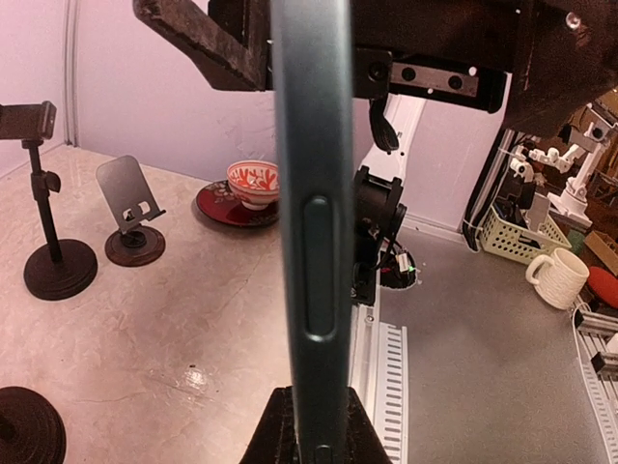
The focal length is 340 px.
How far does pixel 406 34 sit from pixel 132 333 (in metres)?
0.38

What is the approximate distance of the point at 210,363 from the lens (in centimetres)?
33.9

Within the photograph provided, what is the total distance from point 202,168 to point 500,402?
2.383 ft

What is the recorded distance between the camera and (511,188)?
70.1 cm

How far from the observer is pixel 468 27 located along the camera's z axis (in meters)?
0.10

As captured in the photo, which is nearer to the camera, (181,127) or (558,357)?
(558,357)

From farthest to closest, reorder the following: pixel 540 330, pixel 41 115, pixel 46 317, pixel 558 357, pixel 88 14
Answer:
pixel 88 14 > pixel 540 330 > pixel 558 357 > pixel 46 317 > pixel 41 115

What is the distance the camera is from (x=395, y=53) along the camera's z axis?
0.12 m

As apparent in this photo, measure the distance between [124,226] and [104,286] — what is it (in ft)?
0.27

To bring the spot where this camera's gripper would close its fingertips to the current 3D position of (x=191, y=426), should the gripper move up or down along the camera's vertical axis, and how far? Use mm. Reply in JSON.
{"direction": "down", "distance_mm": 132}

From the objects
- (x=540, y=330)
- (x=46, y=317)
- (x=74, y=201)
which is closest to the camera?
(x=46, y=317)

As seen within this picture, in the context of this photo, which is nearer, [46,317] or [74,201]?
[46,317]

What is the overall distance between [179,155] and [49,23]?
0.48 meters

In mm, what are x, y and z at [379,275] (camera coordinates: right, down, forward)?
(108, 68, 524)

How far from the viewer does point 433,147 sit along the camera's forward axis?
0.64m

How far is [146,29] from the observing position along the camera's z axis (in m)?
0.59

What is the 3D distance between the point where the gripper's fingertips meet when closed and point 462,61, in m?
0.13

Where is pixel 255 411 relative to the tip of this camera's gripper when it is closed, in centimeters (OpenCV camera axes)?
(-5.5, 12.6, 20.9)

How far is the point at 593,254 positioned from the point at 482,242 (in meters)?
2.66

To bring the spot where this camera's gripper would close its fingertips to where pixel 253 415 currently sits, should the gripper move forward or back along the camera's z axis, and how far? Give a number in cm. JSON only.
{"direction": "forward", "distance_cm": 20.5}

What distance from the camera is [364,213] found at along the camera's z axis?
1.465ft

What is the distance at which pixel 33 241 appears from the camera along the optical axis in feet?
1.34

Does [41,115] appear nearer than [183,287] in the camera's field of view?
Yes

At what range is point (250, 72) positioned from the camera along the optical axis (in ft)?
0.36

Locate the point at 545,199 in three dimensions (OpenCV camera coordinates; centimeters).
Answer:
(57.3, -8.0, 69.4)

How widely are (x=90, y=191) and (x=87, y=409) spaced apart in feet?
1.42

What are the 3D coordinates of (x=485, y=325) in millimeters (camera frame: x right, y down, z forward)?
(271, 144, 468)
